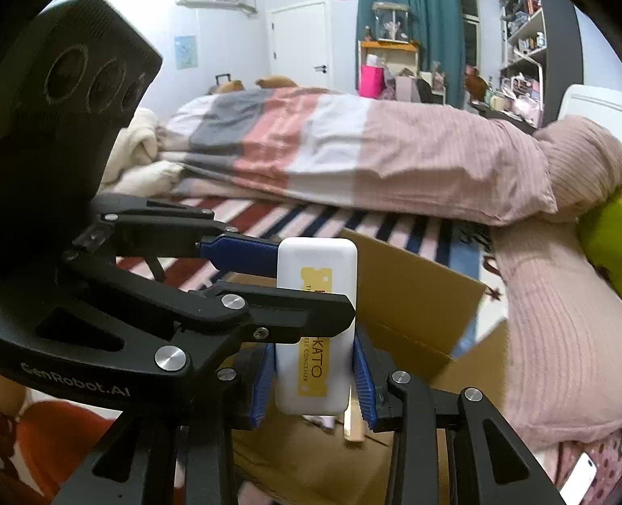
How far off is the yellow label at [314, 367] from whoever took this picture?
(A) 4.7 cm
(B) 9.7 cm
(B) 9.7 cm
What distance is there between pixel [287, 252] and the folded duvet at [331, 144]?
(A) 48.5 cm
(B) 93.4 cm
(A) 48.5 cm
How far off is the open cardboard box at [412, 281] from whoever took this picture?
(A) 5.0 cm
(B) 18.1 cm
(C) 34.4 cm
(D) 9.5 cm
(B) 18.1 cm
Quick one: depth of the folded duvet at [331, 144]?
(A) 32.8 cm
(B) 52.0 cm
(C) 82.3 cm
(B) 52.0 cm
